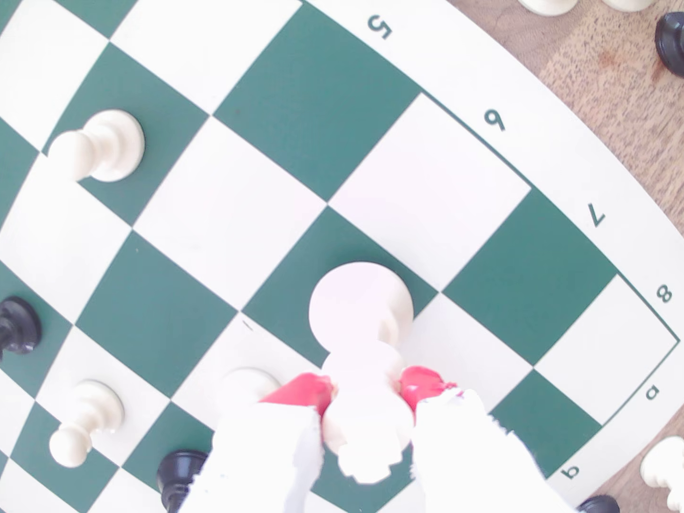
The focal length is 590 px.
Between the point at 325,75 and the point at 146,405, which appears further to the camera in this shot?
the point at 146,405

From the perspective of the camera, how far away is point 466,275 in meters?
0.147

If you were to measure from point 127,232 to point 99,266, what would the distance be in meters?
0.014

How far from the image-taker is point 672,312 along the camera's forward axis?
148 millimetres

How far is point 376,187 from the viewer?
5.56 inches

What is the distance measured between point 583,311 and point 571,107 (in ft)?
0.182

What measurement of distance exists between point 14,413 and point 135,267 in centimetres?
7.9

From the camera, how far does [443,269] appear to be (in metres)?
0.146

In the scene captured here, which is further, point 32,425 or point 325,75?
point 32,425

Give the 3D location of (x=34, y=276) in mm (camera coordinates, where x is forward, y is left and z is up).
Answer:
(150, 90, -5)

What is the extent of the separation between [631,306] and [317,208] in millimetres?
92

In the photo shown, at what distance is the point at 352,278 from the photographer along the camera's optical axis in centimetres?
13.7

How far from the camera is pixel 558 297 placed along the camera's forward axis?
14.8 cm

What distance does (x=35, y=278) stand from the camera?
5.93 inches

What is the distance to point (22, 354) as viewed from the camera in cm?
15.8

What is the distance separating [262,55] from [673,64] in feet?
0.357

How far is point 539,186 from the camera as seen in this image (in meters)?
0.140

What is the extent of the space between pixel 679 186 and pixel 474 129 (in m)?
0.064

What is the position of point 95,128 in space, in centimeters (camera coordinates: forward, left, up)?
(12.9, 6.0, 3.2)

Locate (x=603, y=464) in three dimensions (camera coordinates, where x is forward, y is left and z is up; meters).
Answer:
(0.164, -0.085, -0.068)

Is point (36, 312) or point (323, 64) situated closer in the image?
point (323, 64)
